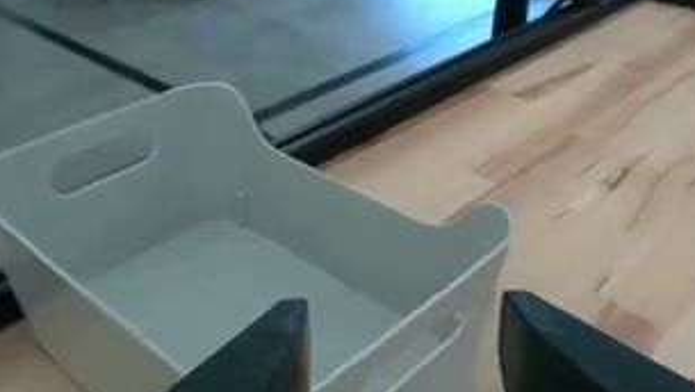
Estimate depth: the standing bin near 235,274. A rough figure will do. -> 15 inches
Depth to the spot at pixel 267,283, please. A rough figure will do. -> 14 inches
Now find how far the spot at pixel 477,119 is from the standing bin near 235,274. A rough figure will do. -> 9 inches
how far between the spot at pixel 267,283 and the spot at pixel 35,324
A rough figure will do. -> 4 inches
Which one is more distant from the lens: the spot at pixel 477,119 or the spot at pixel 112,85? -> the spot at pixel 112,85
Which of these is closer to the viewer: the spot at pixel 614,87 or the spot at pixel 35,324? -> the spot at pixel 35,324
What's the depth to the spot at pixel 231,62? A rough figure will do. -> 108 inches
